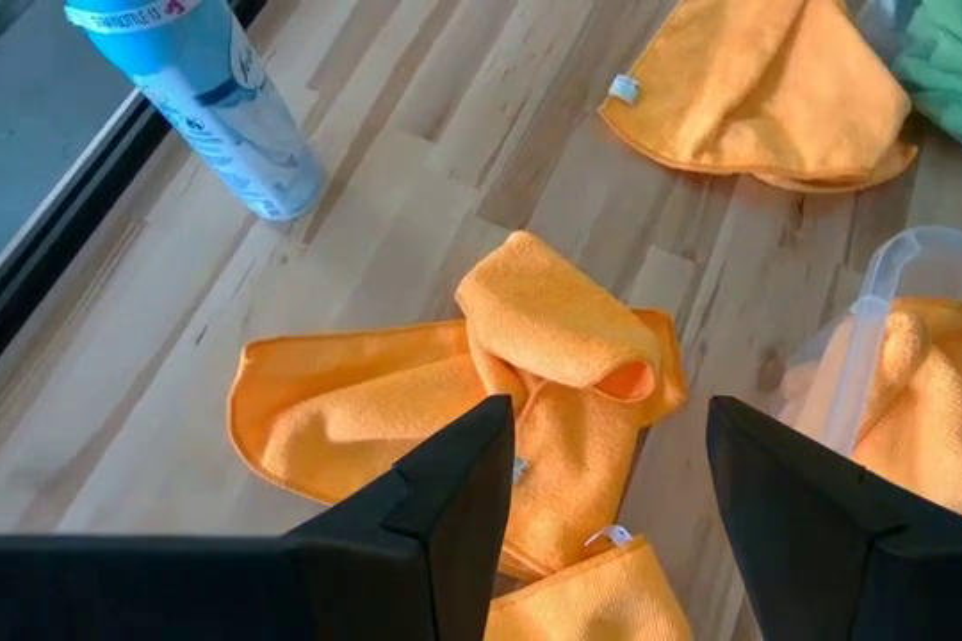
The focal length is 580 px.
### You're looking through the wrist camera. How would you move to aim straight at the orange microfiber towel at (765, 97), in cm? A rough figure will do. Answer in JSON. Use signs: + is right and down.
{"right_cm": 15, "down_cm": -7}

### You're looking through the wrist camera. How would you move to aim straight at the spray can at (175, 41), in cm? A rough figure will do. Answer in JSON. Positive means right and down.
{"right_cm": -19, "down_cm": -9}

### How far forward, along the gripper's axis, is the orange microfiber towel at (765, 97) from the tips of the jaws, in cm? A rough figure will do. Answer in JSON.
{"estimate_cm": 39}

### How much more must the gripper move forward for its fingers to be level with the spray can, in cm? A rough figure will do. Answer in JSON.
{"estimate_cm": 19}

